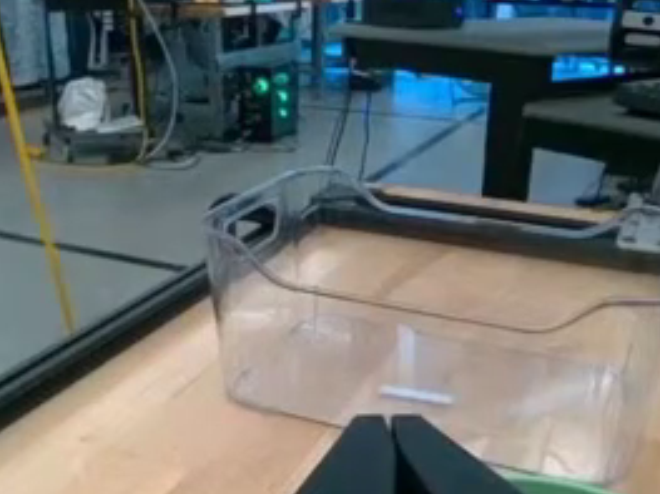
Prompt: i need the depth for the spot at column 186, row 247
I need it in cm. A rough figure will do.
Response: It's roughly 313 cm from the lens.

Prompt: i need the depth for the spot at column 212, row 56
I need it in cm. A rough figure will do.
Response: It's roughly 456 cm from the lens.

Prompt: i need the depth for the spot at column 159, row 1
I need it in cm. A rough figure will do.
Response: It's roughly 427 cm from the lens.

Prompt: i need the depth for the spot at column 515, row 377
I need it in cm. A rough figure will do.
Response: It's roughly 40 cm from the lens.

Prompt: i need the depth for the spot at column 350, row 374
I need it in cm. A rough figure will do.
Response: It's roughly 43 cm from the lens.

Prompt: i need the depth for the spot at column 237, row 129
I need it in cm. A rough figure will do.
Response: It's roughly 482 cm from the lens.

